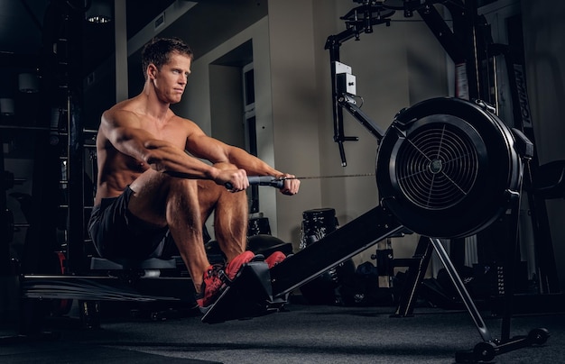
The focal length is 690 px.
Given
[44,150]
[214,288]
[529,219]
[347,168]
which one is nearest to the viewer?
[214,288]

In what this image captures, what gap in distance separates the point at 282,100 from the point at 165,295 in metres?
4.20

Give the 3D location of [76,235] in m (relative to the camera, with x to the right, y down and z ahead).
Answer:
(-1.01, 0.26, 3.39)

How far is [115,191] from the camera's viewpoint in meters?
2.79

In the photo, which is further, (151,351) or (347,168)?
(347,168)

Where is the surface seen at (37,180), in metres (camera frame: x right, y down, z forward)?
(-1.52, -0.01, 4.30)

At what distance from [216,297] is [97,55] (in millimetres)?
6784

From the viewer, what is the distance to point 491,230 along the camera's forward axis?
15.1ft

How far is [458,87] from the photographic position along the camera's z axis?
455 centimetres

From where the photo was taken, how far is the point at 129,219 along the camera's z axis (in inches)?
100

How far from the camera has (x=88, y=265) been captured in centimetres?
375

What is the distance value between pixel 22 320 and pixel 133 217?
3.77ft

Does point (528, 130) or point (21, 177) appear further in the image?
point (21, 177)

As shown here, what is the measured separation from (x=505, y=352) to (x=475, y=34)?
6.35ft

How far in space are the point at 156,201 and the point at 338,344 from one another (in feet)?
3.13

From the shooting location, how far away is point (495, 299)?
3.48 metres

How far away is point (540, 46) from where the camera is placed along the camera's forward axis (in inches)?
186

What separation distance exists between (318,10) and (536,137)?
2708mm

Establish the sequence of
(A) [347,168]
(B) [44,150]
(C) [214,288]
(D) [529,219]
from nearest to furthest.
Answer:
(C) [214,288]
(B) [44,150]
(D) [529,219]
(A) [347,168]

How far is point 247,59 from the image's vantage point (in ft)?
25.9

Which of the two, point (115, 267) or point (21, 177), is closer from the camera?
point (115, 267)

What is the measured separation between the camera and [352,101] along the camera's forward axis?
2.76 metres

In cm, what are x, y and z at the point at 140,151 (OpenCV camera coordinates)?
(-51, -11, 249)
